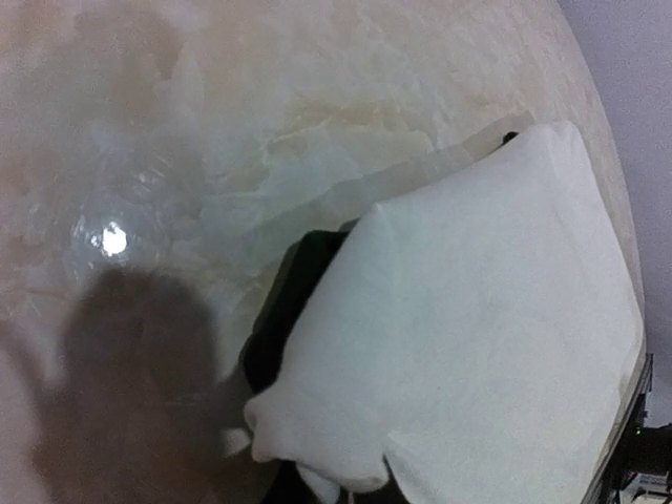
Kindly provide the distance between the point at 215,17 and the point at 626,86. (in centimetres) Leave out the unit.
62.5
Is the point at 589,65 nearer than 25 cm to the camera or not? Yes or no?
No
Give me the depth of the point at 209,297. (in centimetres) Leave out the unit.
8.9
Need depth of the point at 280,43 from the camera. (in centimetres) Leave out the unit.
11.2
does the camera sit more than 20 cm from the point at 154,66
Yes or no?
No
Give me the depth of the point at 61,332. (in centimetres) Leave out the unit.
6.7
